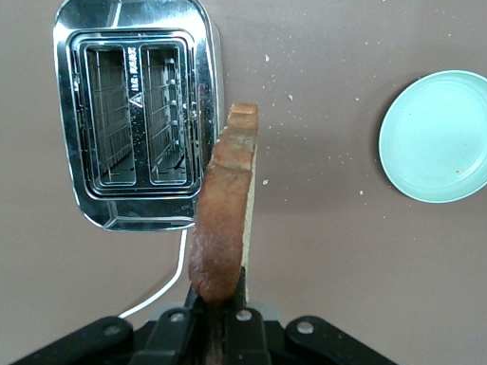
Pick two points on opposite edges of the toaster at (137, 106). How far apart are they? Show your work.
Physical span ≈ 15.6 cm
Endpoints: (60, 116), (220, 97)
Span in pixels = √((220 - 60)² + (116 - 97)²) = 161 px
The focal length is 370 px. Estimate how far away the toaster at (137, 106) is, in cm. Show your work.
Distance = focal length × physical span / span in pixels = 370 × 15.6 / 161 = 35.9 cm
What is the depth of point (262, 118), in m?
0.545
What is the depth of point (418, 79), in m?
0.537
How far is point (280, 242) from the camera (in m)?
0.592
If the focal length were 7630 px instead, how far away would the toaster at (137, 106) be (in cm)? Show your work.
Distance = focal length × physical span / span in pixels = 7630 × 15.6 / 161 = 739.3 cm
